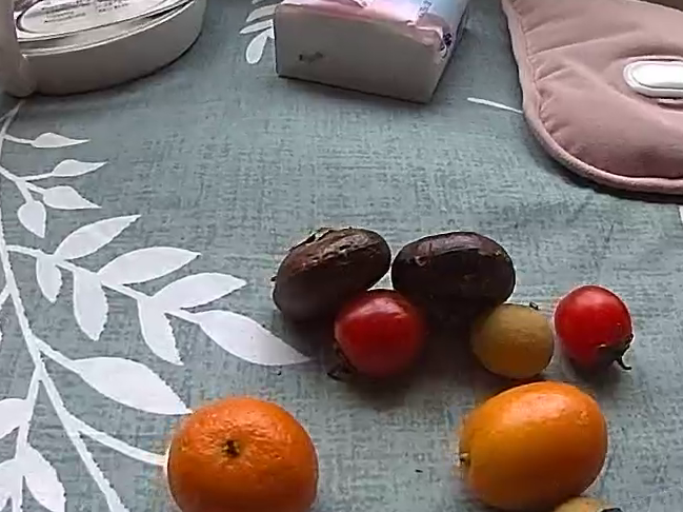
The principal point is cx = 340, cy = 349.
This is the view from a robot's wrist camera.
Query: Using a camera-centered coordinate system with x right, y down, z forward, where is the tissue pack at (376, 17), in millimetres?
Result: [20, -166, 304]
